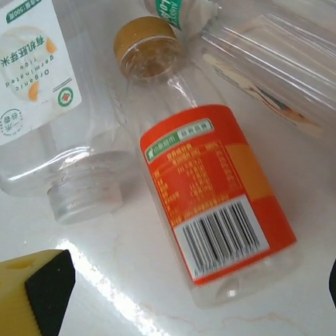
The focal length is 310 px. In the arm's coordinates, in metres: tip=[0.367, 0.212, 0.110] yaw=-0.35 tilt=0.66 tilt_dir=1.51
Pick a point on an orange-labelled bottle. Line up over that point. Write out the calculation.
Orange-labelled bottle: pixel (215, 195)
Spot straight below the gripper: (218, 250)
Offset right in the image ≈ -0.002 m
Offset up in the image ≈ 0.023 m
Image right, in the arm's axes = (cos(yaw), sin(yaw)) = (cos(-0.35), sin(-0.35)) = (0.939, -0.343)
Image up, in the arm's axes = (-sin(yaw), cos(yaw)) = (0.343, 0.939)
Move = offset right × image right + offset up × image up = -0.002 × (0.939, -0.343) + 0.023 × (0.343, 0.939) = (0.006, 0.022) m
Goal = tip + move = (0.367, 0.212) + (0.006, 0.022) = (0.373, 0.234) m
Distance to move = √(0.006² + 0.022²) = 0.023 m
Lined up to begin with (within 0.02 m)? 0.023 ≥ 0.02, so no
